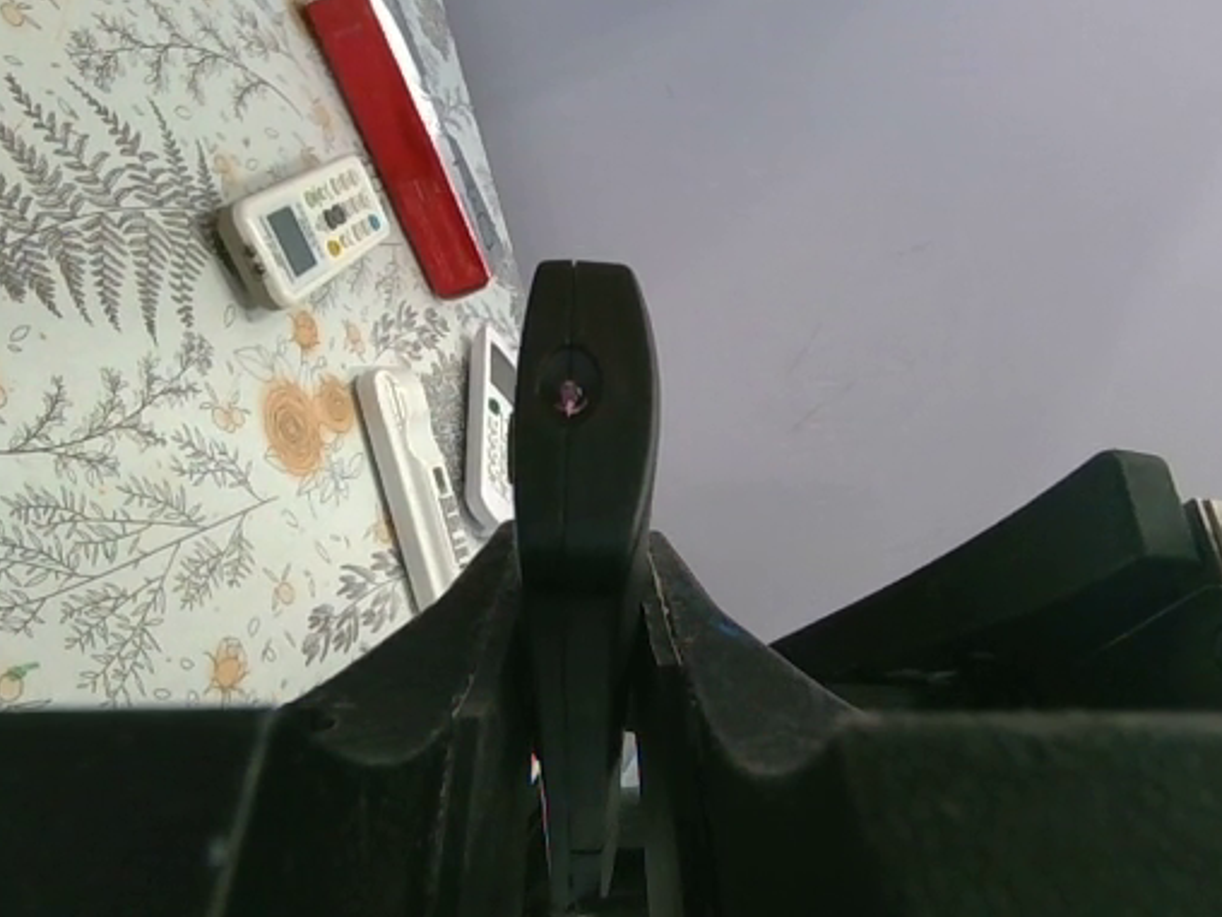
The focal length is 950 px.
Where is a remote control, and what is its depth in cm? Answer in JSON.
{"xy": [294, 232], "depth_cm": 42.6}
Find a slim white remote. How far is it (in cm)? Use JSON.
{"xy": [494, 362], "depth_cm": 62.1}
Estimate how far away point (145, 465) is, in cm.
33.6
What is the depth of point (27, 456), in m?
0.29
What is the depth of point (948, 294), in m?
0.74
